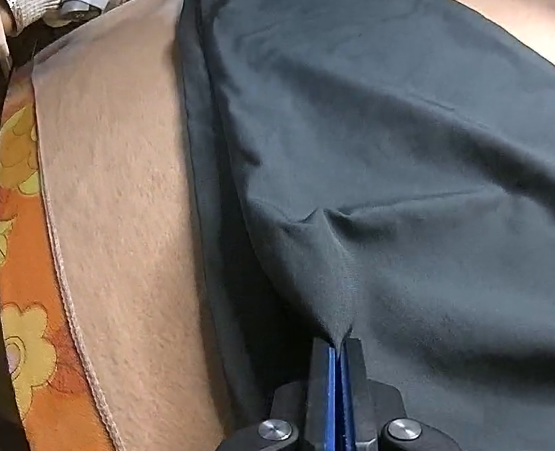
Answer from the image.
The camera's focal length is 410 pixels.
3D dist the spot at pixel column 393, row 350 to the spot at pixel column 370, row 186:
3.3in.
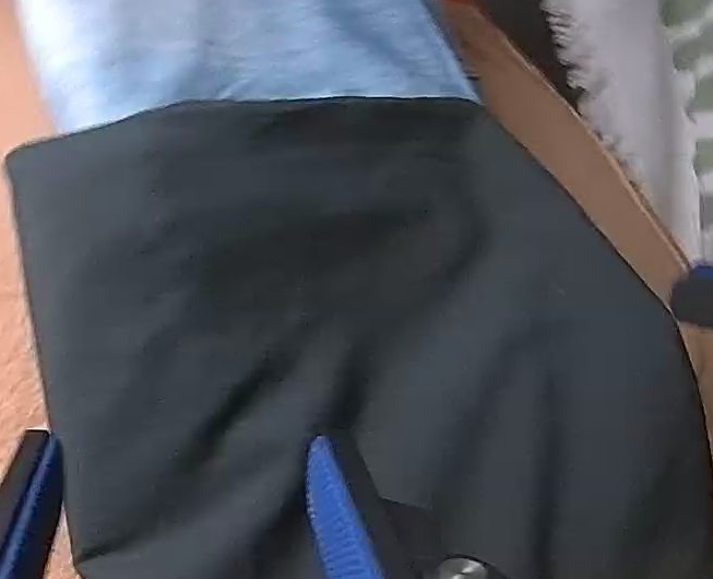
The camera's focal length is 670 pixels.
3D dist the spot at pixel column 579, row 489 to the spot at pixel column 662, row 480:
1.5in.
